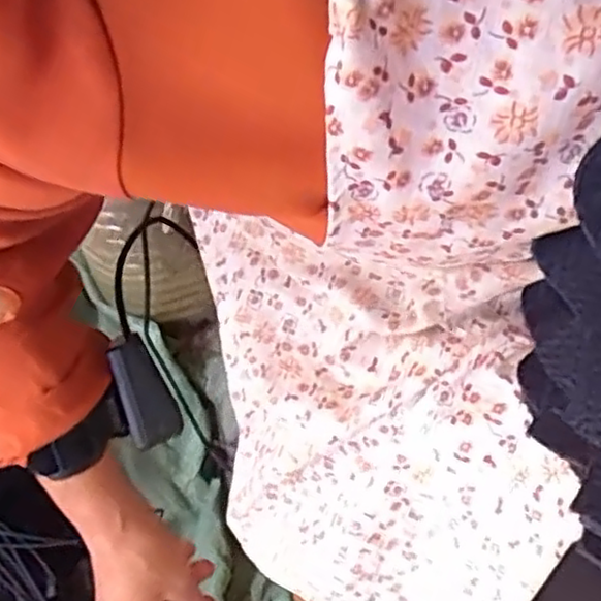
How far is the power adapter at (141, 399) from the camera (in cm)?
44.4
